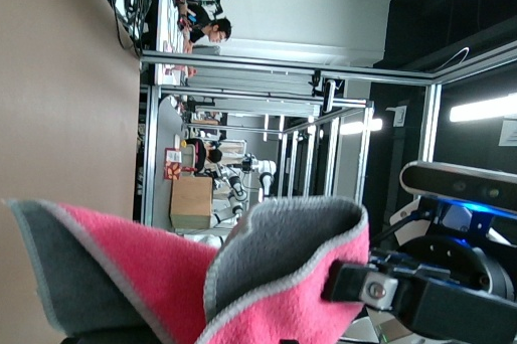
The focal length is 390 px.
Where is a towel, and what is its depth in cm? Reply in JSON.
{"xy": [265, 341], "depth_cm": 18.2}
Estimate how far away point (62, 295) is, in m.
0.202
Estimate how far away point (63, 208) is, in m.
0.192
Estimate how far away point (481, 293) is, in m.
0.199
